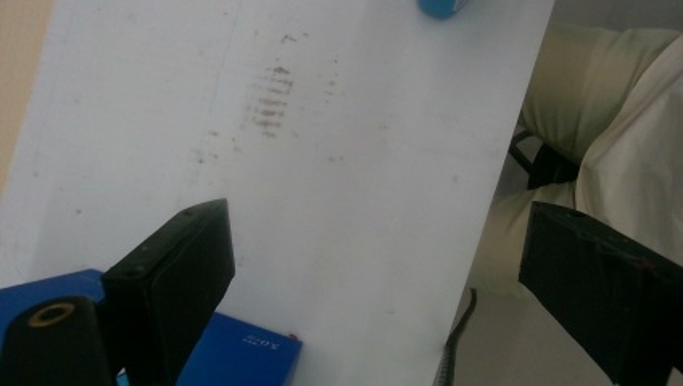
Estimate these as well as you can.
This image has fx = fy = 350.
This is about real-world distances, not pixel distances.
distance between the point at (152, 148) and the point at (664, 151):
54.0 centimeters
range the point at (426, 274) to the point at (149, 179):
30.3 centimeters
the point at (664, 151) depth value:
36.5 centimeters
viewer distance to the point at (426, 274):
34.3 centimeters
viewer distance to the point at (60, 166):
37.9 centimeters
